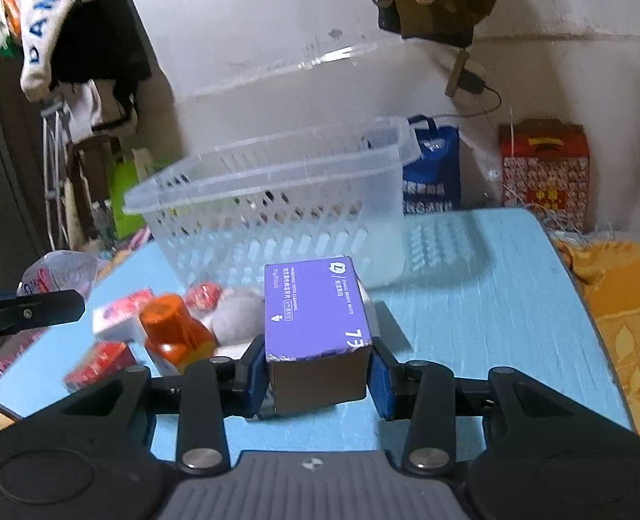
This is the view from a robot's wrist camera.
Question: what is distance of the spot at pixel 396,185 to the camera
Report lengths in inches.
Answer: About 12 inches from the camera.

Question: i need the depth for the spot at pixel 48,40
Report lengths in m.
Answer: Roughly 0.72 meters from the viewpoint.

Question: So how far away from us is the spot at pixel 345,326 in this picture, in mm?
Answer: The depth is 122 millimeters.

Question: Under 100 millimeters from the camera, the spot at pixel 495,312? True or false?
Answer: false

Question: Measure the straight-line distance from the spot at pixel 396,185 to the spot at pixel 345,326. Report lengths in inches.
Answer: Roughly 8 inches.

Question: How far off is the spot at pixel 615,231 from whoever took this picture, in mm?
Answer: It's 898 millimeters away.

